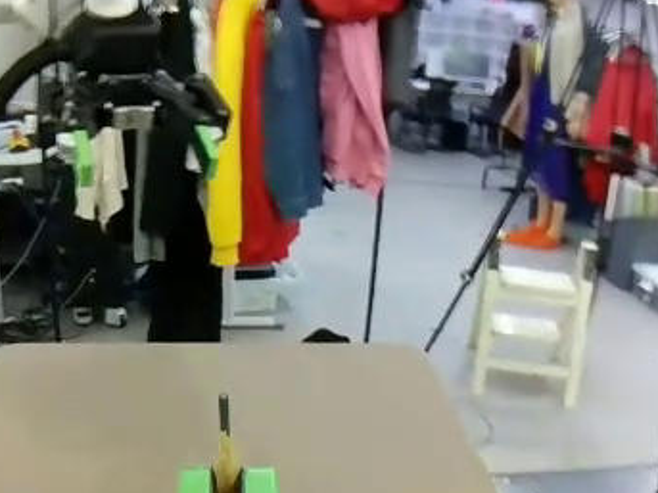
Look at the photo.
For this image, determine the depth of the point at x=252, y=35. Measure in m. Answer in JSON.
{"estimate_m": 1.77}
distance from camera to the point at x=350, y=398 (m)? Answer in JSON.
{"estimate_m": 0.82}
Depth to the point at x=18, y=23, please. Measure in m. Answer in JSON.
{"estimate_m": 0.57}
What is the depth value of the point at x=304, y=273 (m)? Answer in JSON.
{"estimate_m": 3.62}
